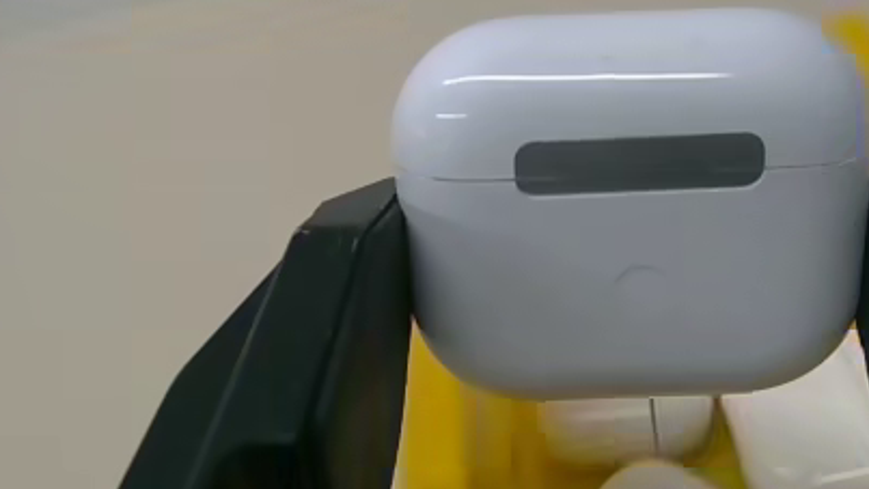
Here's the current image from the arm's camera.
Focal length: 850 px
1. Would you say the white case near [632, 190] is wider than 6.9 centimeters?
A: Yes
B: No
B
